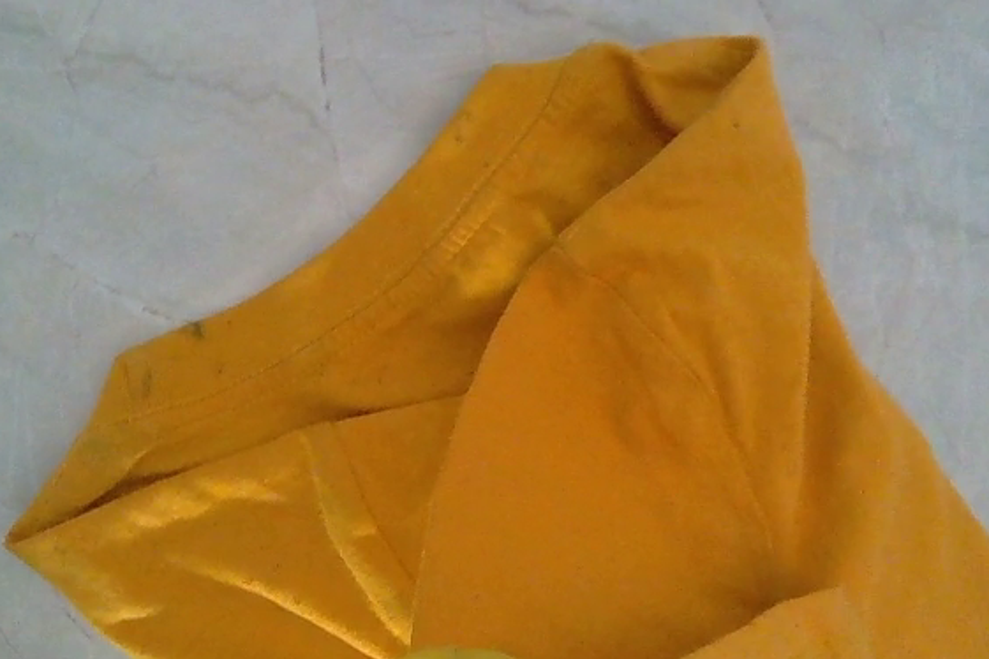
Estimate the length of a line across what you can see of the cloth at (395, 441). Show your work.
Actual size ≈ 25.8 cm
Endpoints: (76, 441), (924, 441)
Apparent size = 924 - 76 = 848 px
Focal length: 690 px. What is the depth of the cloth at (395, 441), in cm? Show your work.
Depth = focal length · actual size / apparent size = 690 · 25.8 / 848 = 21.0 cm
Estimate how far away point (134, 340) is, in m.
0.19
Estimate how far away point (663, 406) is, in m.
0.20
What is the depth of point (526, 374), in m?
0.19
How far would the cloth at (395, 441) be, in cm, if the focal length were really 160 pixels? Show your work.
Depth = focal length · actual size / apparent size = 160 · 25.8 / 848 = 4.9 cm
